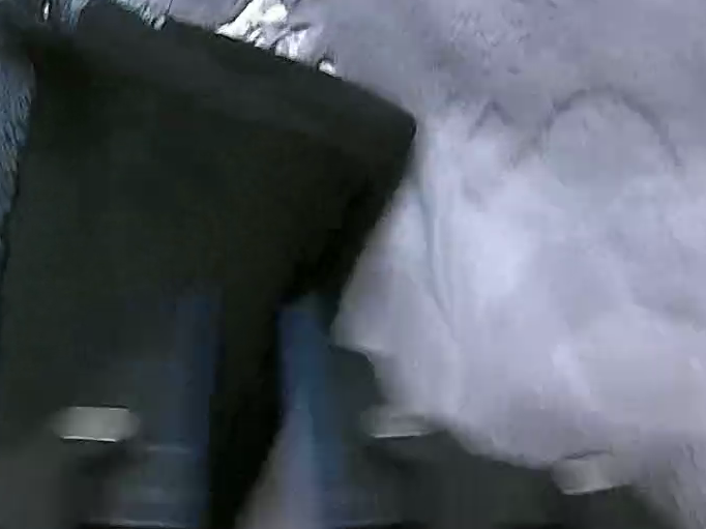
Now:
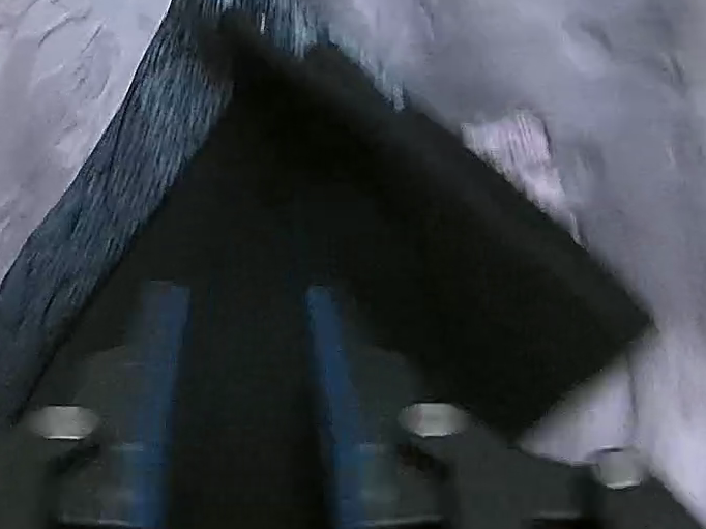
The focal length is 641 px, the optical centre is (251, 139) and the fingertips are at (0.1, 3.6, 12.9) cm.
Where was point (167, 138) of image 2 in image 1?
[1, 131]
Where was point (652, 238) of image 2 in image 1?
[379, 36]
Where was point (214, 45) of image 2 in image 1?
[6, 35]
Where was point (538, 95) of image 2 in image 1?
out of view
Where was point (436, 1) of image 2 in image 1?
out of view
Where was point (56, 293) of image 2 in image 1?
out of view
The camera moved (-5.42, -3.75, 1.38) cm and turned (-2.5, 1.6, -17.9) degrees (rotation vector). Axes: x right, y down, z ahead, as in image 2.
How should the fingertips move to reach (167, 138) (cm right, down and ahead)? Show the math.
Same point in image 1: (1, 131)
Lens distortion: too large to triangulate
Depth: about 17.6 cm
Right of the camera = (x - centre x) * depth / focal length = (167 - 251) * 17.6 / 641 = -2.3 cm
Down from the camera = (y - centre y) * depth / focal length = (138 - 139) * 17.6 / 641 = 0.0 cm
From the fingertips = (right, down, depth) - fingertips = (-2.3, 0.0, 17.6) - (0.1, 3.6, 12.9) = (-2.4, -3.6, 4.7) cm
Between the fingers? no
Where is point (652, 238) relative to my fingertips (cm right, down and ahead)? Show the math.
Same point in image 1: (379, 36)
Lens distortion: too large to triangulate
Depth: about 11.0 cm
Right of the camera: about 8.1 cm
Down from the camera: about 2.0 cm
From the fingertips = (right, down, depth) - fingertips = (8.1, 2.0, 11.0) - (0.1, 3.6, 12.9) = (8.0, -1.6, -1.9) cm
Between the fingers? no
